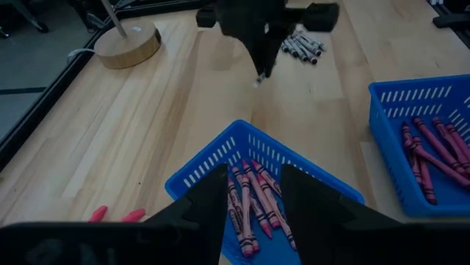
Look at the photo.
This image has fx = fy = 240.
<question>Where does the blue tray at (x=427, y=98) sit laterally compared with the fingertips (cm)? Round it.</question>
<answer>22 centimeters to the right.</answer>
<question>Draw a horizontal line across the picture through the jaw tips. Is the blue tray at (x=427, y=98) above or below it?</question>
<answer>Above.</answer>
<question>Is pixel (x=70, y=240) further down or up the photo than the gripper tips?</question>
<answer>Down.</answer>
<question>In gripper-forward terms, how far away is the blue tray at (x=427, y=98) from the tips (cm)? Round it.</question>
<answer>18 centimeters.</answer>
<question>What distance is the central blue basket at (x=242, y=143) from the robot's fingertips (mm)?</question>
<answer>180 millimeters.</answer>
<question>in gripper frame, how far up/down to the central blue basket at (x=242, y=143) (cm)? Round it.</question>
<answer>5 centimeters down.</answer>
